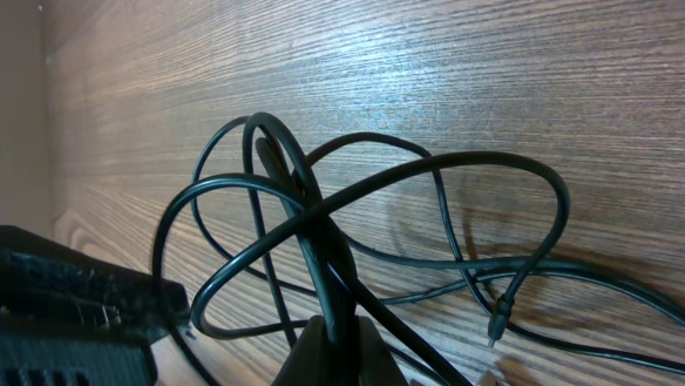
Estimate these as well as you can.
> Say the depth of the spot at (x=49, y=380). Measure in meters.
0.093 m.
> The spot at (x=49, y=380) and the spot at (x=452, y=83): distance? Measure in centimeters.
18.1 cm.
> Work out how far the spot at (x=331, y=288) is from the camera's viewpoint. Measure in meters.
0.081 m.
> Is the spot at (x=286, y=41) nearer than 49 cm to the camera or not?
Yes.
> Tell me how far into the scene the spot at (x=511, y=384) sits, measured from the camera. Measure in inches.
6.7 in.
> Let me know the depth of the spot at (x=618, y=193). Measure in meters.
0.139 m.
